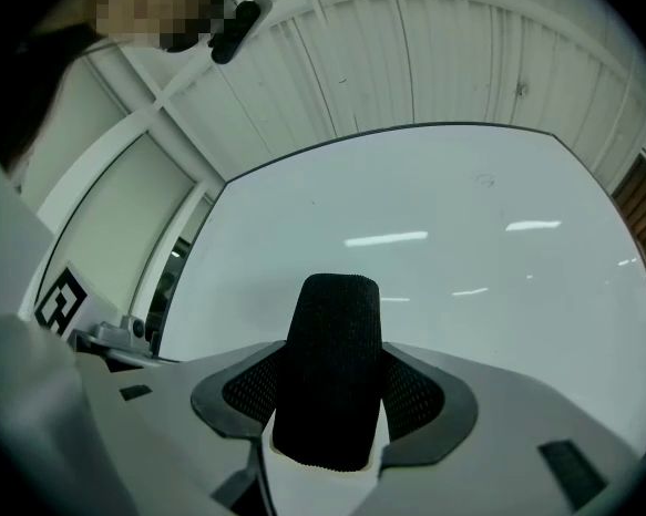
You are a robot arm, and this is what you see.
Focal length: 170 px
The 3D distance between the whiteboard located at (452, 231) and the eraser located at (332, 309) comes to 0.210 meters.
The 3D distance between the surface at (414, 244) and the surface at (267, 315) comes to 0.237 meters.
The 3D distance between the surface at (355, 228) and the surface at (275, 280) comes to 0.153 meters.
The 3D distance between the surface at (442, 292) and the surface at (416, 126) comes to 0.464 meters.
